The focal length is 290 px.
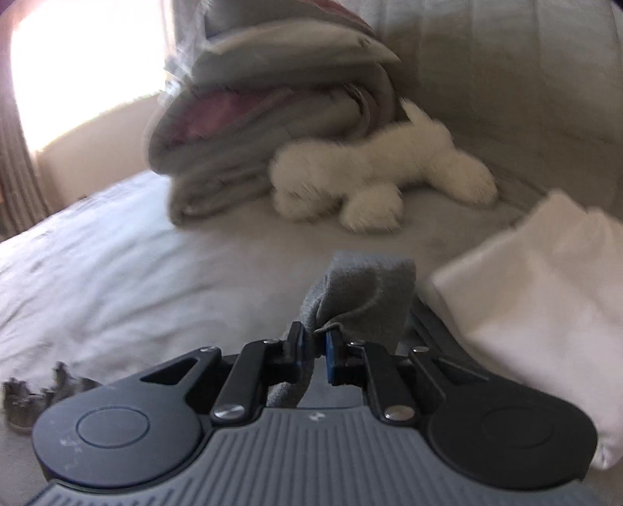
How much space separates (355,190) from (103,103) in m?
2.550

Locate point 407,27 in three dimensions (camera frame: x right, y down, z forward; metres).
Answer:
(0.185, -0.461, 0.417)

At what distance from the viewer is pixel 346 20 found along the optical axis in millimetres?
421

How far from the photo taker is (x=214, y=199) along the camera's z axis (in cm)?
49.0

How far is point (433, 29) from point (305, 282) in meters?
0.504

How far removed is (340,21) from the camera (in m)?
0.418

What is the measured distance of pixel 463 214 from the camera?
0.293 m

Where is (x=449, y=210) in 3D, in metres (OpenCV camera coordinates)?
(0.153, -0.055, 0.303)

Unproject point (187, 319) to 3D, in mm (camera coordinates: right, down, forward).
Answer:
(-128, 61, 266)

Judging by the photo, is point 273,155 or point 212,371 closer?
point 212,371

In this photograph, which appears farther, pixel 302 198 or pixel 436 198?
pixel 302 198

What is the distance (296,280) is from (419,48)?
19.75 inches

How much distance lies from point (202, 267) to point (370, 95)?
49.6 centimetres

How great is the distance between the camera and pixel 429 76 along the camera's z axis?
43.5cm

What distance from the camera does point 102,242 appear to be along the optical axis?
22.92 inches

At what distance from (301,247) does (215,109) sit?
312 millimetres

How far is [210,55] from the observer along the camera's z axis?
32.7cm

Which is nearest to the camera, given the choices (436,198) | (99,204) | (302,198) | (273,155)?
(436,198)

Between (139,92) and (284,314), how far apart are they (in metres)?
2.527

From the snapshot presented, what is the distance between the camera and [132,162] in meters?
1.901

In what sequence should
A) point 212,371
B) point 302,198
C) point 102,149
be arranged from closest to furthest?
point 212,371 < point 302,198 < point 102,149

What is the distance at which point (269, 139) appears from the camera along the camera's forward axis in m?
0.490

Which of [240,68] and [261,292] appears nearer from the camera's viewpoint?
[261,292]
